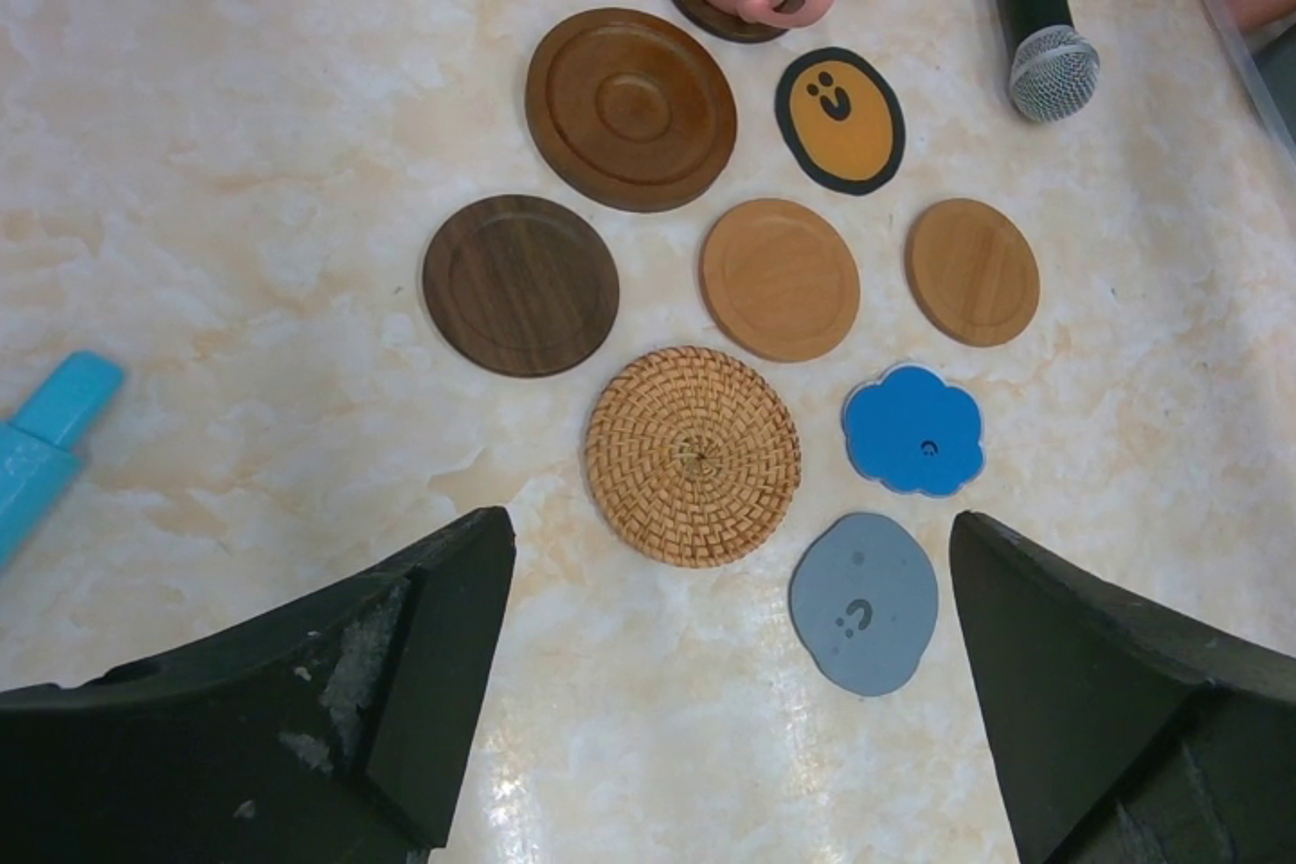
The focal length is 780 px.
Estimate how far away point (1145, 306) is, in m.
0.503
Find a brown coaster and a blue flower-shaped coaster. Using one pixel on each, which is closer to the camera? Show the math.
Brown coaster: pixel (693, 459), depth ~ 37.6 cm
Blue flower-shaped coaster: pixel (911, 418), depth ~ 42.4 cm
Depths: 37.6 < 42.4
Answer: brown coaster
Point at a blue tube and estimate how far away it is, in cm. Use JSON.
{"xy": [15, 467], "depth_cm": 26.9}
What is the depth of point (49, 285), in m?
0.307
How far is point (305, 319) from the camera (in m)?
0.335
